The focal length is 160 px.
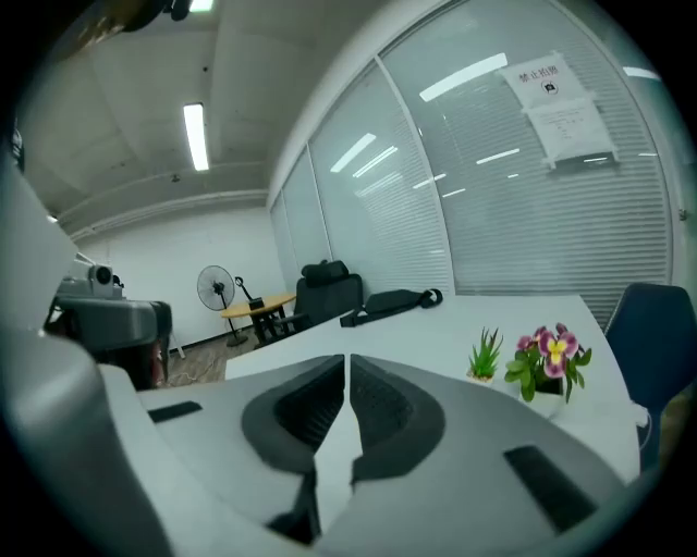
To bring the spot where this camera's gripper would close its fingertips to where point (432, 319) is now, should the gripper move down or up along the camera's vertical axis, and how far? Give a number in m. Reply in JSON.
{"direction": "down", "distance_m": 0.106}

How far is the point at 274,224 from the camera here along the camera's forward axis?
3018 mm

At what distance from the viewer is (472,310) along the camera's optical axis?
0.531 m

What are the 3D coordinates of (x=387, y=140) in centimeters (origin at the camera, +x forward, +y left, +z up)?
(80.3, -23.2, 81.1)

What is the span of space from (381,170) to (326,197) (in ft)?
2.228

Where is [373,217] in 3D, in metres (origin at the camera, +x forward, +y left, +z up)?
(1.064, -0.166, 0.403)

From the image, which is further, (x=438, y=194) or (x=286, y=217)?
(x=286, y=217)

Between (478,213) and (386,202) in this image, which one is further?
(386,202)

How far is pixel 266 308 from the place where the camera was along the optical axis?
1490 millimetres

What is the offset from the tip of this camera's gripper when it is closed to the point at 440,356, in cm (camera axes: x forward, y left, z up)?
(25.1, -23.8, -14.7)

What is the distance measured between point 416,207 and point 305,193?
138.9 cm

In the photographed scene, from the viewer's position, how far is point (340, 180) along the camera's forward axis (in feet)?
4.011

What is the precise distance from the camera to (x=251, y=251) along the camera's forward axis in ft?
10.036

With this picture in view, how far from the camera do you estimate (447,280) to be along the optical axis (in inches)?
30.18

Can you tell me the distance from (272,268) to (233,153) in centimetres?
242.5

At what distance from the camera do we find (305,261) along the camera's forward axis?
84.64 inches

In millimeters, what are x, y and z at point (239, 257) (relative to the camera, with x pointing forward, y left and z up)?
(2939, 2191, 391)

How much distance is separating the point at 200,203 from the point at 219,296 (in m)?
1.744

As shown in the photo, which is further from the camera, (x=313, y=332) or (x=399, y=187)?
(x=399, y=187)

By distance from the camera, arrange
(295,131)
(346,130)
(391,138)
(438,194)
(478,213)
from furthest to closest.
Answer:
(295,131), (346,130), (391,138), (438,194), (478,213)

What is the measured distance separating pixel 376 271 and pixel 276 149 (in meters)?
2.606

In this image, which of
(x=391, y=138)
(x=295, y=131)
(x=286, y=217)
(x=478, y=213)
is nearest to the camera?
(x=478, y=213)

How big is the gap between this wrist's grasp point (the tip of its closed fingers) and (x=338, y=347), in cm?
47.1

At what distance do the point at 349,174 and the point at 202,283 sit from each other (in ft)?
9.504

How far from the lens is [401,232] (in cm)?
92.1

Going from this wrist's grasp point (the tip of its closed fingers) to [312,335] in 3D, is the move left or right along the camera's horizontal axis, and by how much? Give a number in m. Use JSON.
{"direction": "left", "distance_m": 0.149}

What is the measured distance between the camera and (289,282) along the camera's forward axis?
10.055 ft
